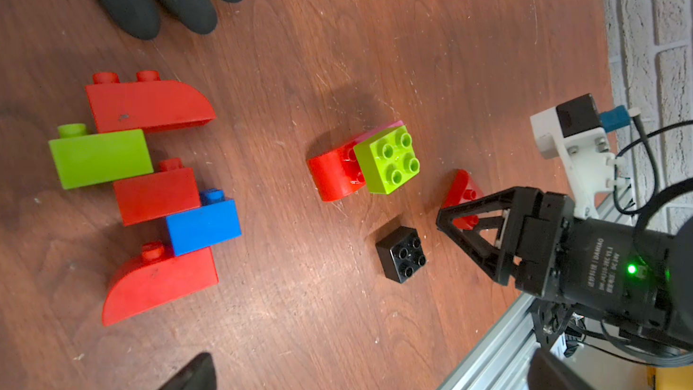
Operator: If the lime green brick at (93, 158) had been mistakenly moved to exactly where the blue brick at (200, 227) is, which way would it need to go back in the image, left or right?
Robot: left
Operator: To drag the blue brick at (200, 227) toward the middle of the image, which side of it do you hold, left or right?
Robot: right
